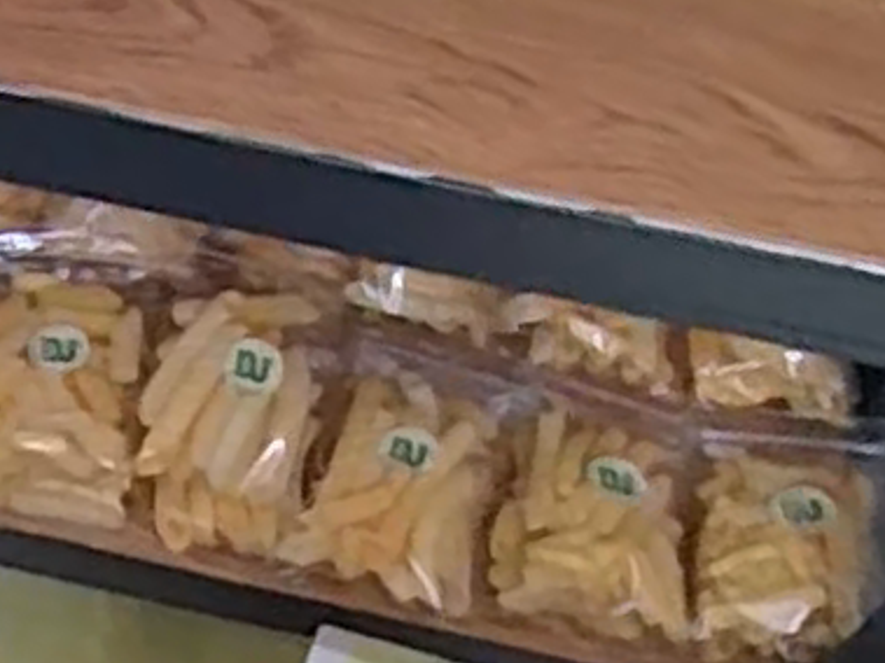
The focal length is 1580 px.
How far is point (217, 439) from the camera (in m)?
0.76
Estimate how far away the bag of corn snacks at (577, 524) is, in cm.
79.0
